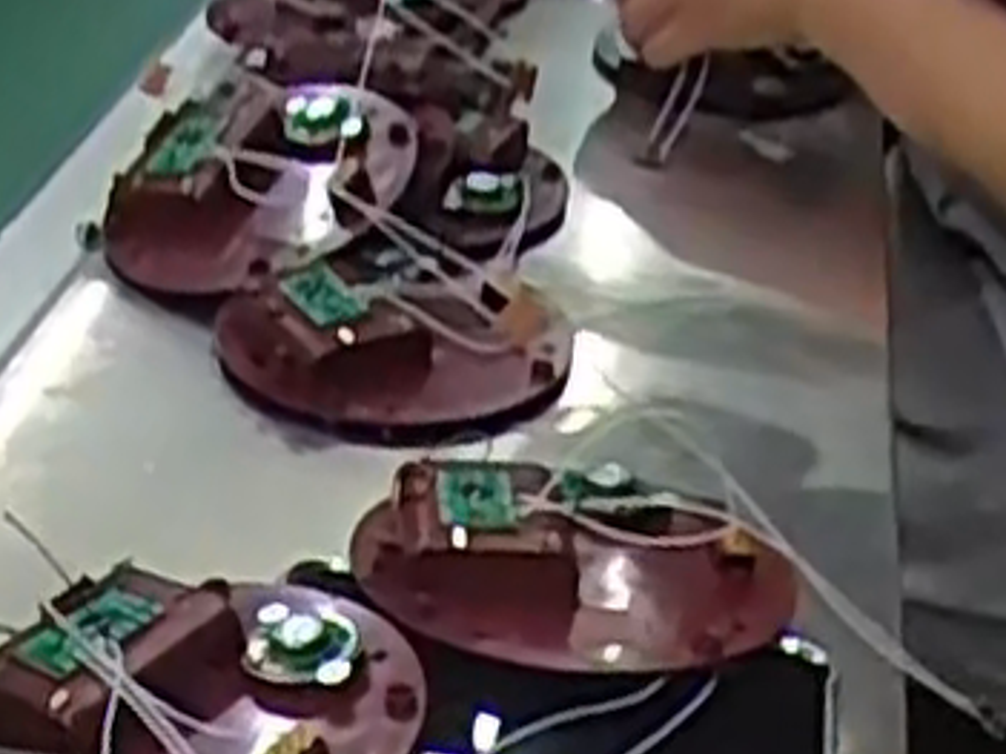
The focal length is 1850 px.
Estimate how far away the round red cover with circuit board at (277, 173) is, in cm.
70.5
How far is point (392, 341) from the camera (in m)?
0.614
